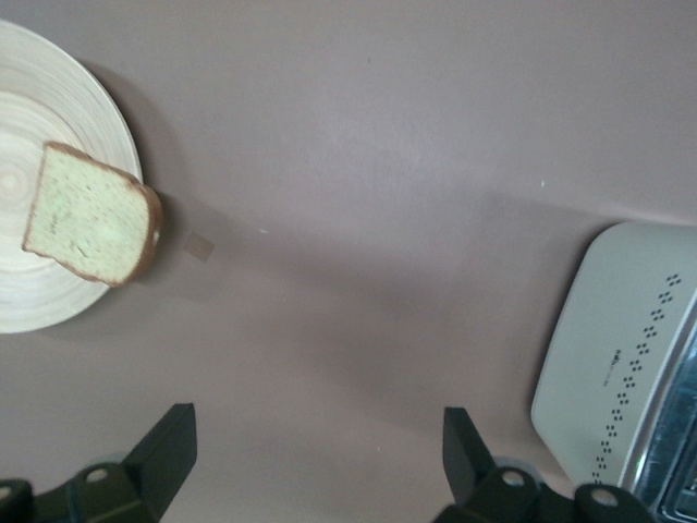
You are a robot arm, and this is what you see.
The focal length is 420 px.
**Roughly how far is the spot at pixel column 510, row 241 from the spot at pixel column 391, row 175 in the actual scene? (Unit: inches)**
I'd say 5.5 in.

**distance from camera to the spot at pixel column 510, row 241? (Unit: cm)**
Roughly 43.7 cm.

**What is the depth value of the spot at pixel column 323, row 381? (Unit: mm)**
Maybe 471 mm.

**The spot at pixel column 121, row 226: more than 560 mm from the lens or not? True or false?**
false

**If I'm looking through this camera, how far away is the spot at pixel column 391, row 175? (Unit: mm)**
Roughly 432 mm from the viewpoint.

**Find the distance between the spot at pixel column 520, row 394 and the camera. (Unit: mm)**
That's 462 mm.

